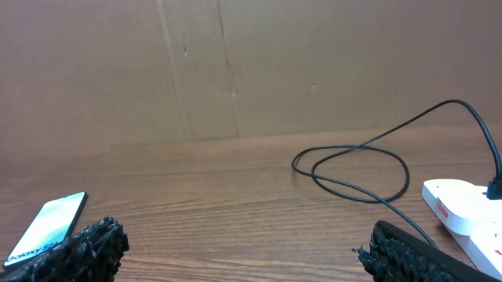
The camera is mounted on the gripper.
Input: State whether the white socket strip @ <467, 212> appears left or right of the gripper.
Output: Right
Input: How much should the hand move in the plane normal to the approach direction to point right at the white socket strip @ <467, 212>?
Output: 8.9 inches to the right, then 4.2 inches down
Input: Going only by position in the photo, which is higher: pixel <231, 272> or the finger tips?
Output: The finger tips
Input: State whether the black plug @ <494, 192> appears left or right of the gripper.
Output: Right
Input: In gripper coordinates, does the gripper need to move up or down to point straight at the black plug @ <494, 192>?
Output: Down
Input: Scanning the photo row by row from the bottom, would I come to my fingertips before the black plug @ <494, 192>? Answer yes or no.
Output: Yes
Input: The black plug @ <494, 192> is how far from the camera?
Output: 10.5 inches
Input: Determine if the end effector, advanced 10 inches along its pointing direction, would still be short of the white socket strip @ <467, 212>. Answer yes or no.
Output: No
